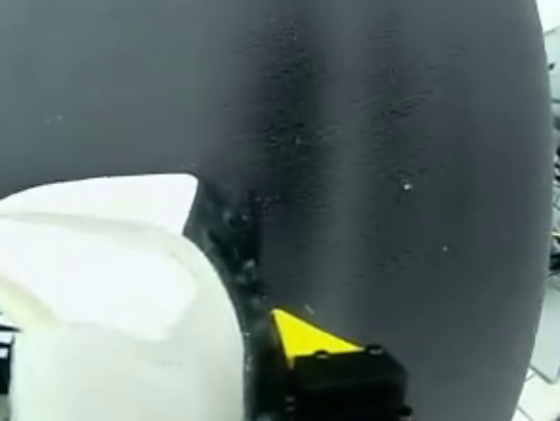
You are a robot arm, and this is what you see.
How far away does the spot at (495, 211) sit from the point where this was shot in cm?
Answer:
15.3
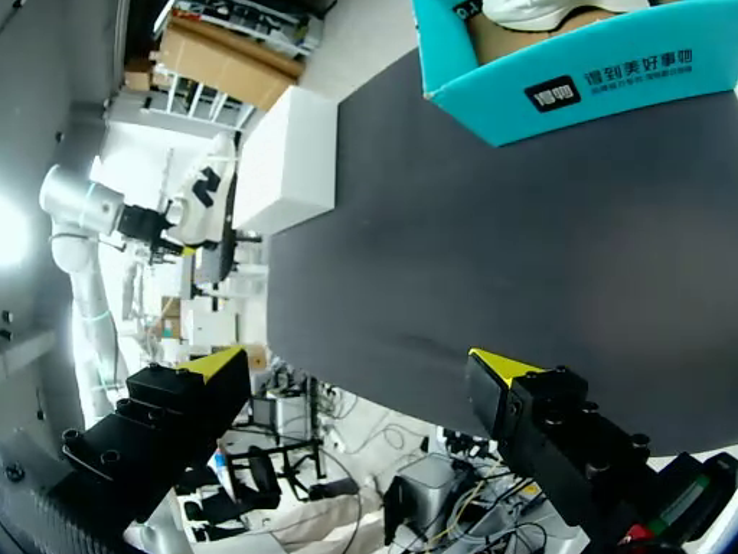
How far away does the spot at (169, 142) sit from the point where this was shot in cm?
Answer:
382.4
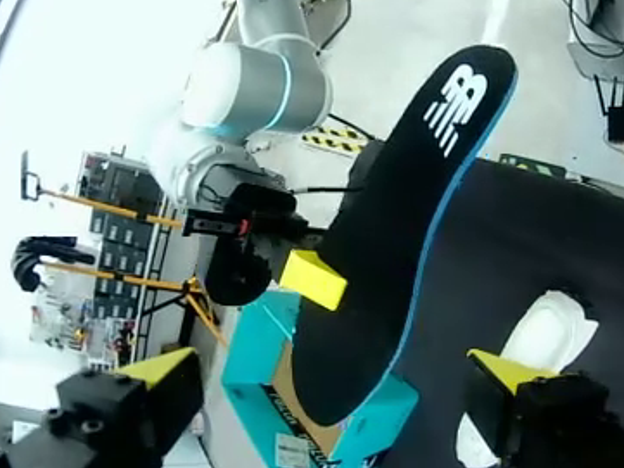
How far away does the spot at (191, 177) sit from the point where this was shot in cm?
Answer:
33.6
